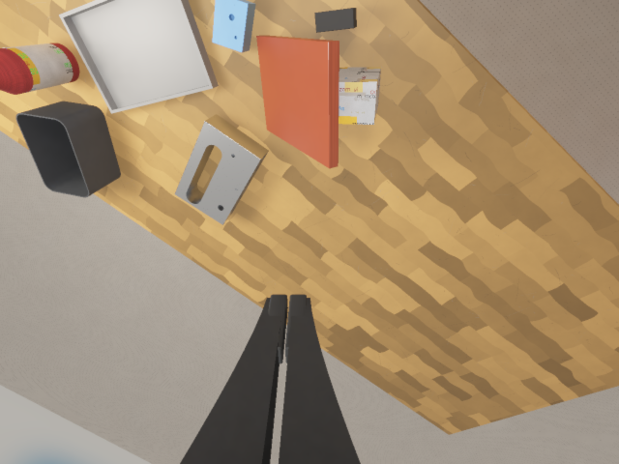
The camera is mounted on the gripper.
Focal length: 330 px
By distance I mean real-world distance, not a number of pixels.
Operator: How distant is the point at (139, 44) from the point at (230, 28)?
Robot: 17.5 centimeters.
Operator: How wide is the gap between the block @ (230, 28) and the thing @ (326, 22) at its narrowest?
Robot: 9.3 centimeters.
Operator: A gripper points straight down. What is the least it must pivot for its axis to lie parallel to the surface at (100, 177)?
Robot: 0°.
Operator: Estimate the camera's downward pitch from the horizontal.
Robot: 54°.
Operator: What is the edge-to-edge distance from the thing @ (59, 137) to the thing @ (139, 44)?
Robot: 3.7 centimeters.
